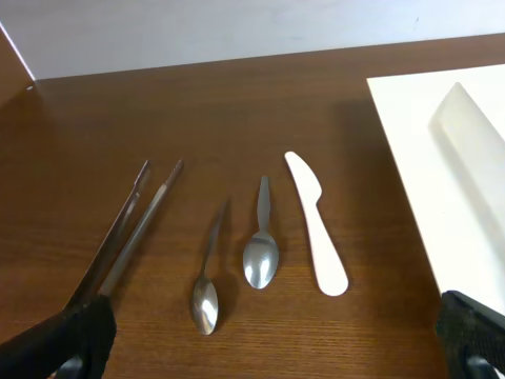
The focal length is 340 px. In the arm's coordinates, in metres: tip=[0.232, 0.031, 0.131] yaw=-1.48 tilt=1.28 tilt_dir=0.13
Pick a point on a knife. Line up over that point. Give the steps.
Knife: at (316, 227)
Going straight down, the gripper lands: below the picture
Offset right in the picture ≈ 0.016 m
Offset up in the picture ≈ 0.149 m
Picture right, in the arm's axes = (cos(yaw), sin(yaw)) = (cos(-1.48), sin(-1.48)) = (0.091, -0.996)
Picture up, in the arm's axes = (-sin(yaw), cos(yaw)) = (0.996, 0.091)
Move = offset right * picture right + offset up * picture up = 0.016 * (0.091, -0.996) + 0.149 * (0.996, 0.091) = (0.150, -0.002) m
Goal = tip + move = (0.232, 0.031) + (0.150, -0.002) = (0.382, 0.029) m
Length of the move = sqrt(0.150^2 + (-0.002)^2) = 0.150 m
Already lined up (within 0.02 m)? 0.150 >= 0.02, so no
